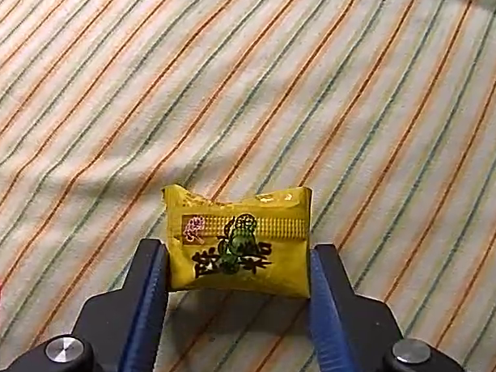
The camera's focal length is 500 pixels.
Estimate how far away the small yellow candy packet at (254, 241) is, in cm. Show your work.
Actual size ≈ 3.4 cm
Endpoints: (167, 240), (308, 242)
Size in pixels = √((308 - 167)² + (242 - 240)²) = 141 px
Distance from the camera = focal length · actual size / size in pixels = 500 · 3.4 / 141 = 12.1 cm
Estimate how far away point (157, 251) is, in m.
0.114
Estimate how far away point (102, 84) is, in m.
0.160
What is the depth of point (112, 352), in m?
0.079
